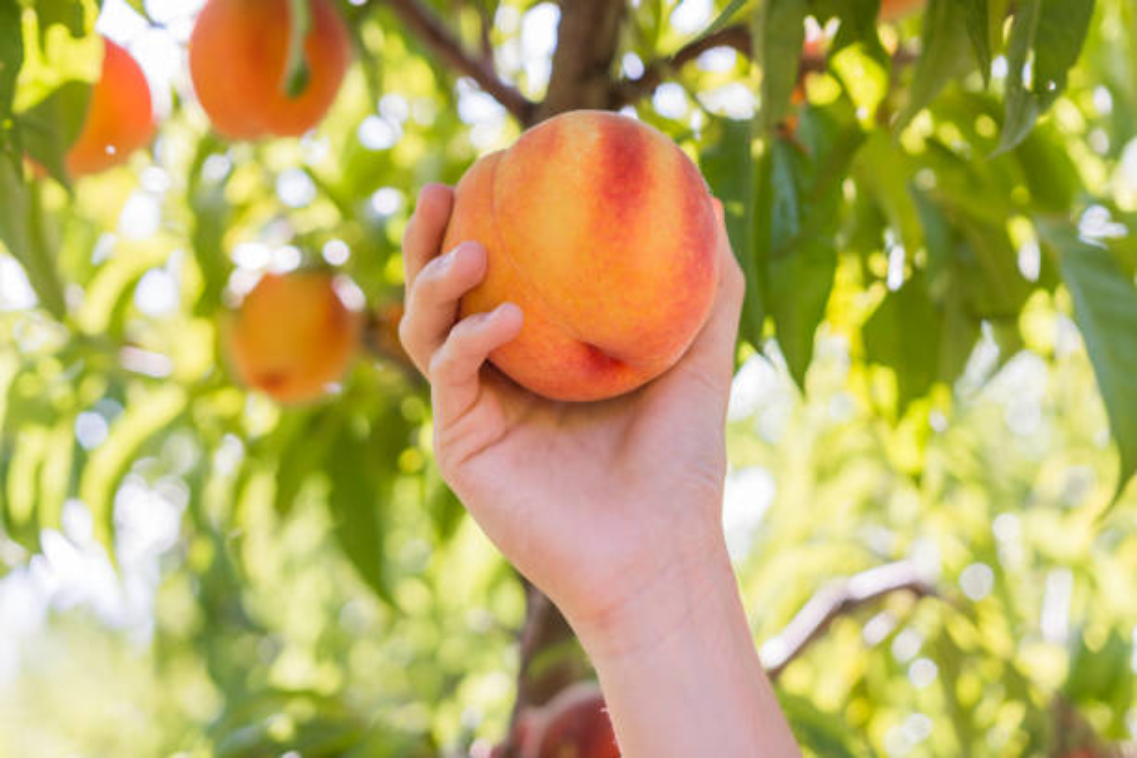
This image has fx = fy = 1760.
Find the distance between the green leaf at (803,225) and the camera. Roughly is fine. Tell me briefly. -> Estimated at 0.59 m.
What's the depth of the ripe peach at (589,253) in this frame? Roughly is fine. Tell me briefly. -> Maybe 0.52 m.
What is the distance between the camera and the spot at pixel (653,156)? Roughly is fine. Tell me briefly. -> Estimated at 0.53 m.
